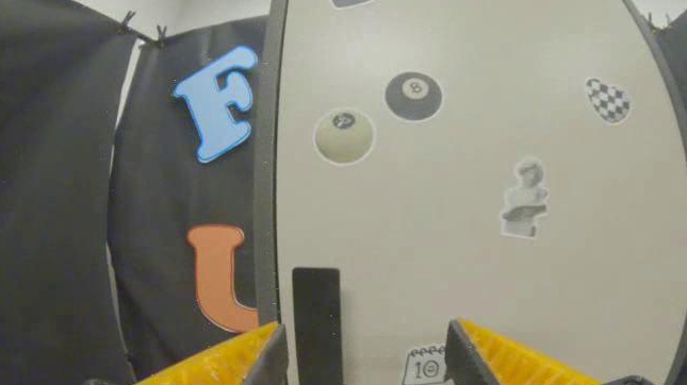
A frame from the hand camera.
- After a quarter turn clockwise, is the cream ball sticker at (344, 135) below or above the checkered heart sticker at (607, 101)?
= above
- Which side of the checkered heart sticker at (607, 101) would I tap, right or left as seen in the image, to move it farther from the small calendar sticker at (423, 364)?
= left
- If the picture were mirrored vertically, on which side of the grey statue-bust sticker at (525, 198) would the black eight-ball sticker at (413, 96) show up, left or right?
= left
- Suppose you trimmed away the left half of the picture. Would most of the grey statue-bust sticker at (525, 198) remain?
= yes
